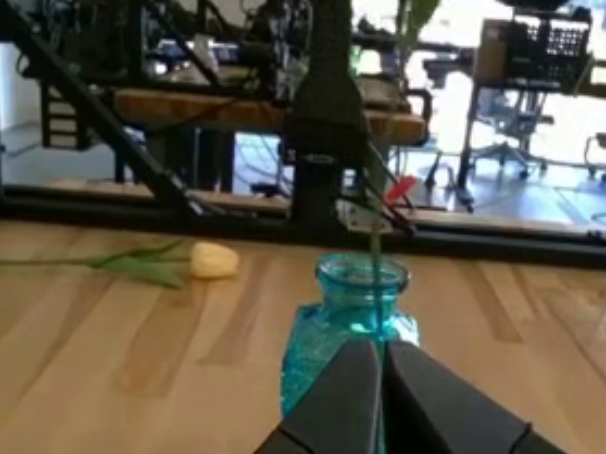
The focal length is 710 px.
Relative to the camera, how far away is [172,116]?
5.672 feet

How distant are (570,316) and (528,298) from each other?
45mm

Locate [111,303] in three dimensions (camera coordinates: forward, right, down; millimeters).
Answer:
(584, -157, 63)

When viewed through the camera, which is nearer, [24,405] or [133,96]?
[24,405]

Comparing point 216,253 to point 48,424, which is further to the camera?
point 216,253

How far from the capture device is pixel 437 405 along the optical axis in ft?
0.264

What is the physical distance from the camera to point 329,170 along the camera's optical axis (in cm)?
74.6

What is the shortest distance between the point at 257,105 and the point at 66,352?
4.229 ft

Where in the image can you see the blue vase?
(335, 342)

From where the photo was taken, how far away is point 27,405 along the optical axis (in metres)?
0.431

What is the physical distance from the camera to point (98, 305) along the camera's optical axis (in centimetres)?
58.2

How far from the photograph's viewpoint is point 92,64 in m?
1.879

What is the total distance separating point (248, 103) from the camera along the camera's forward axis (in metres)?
1.731

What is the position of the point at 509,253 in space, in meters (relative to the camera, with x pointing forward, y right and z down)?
(0.759, 0.225, 0.028)

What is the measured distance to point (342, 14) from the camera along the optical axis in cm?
69.9

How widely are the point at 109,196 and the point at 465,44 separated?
11.488 ft

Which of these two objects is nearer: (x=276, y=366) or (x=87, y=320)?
(x=276, y=366)

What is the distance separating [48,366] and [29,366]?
0.013 m
